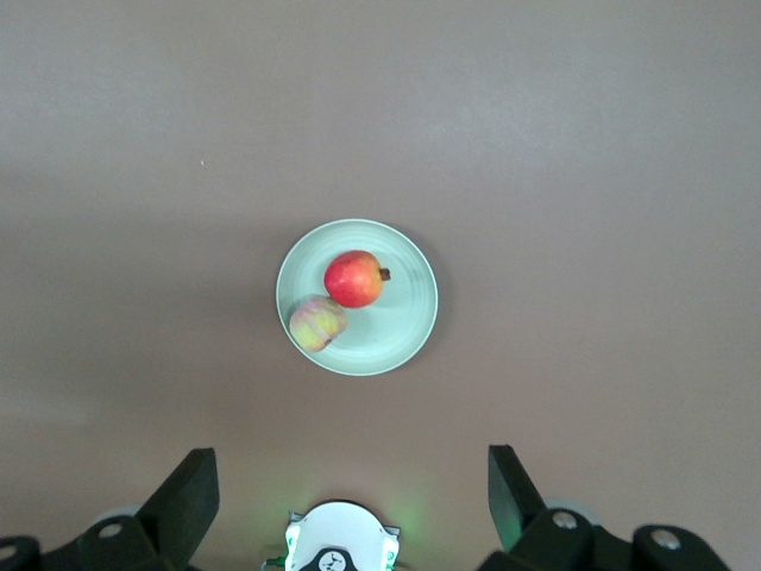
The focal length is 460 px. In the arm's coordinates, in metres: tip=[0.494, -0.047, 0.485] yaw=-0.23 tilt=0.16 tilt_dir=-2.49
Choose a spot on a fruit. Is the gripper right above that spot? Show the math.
Fruit: pixel (354, 276)
Spot straight below the gripper: (406, 249)
Offset right in the picture ≈ -0.060 m
Offset up in the picture ≈ -0.022 m
Picture right, in the arm's axes = (cos(yaw), sin(yaw)) = (cos(-0.23), sin(-0.23)) = (0.974, -0.228)
Picture up, in the arm's axes = (-sin(yaw), cos(yaw)) = (0.228, 0.974)
Move = offset right * picture right + offset up * picture up = -0.060 * (0.974, -0.228) + (-0.022) * (0.228, 0.974) = (-0.063, -0.008) m
Goal = tip + move = (0.494, -0.047) + (-0.063, -0.008) = (0.431, -0.055) m
Length of the move = sqrt((-0.063)^2 + (-0.008)^2) = 0.064 m
Lined up (within 0.02 m)? 0.064 >= 0.02, so no
